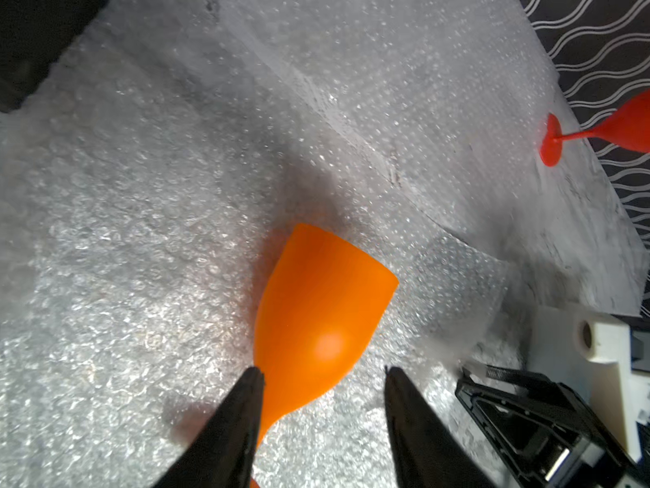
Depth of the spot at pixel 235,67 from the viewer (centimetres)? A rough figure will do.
That's 19 centimetres.
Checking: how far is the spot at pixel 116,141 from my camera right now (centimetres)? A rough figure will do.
It's roughly 17 centimetres from the lens.
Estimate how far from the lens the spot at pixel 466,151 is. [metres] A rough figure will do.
I'd estimate 0.31 metres.
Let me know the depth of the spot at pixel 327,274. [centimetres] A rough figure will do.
Its depth is about 17 centimetres.
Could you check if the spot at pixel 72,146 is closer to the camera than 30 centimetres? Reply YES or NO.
YES.
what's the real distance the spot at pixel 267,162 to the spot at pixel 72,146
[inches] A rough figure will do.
Best guess: 5 inches.
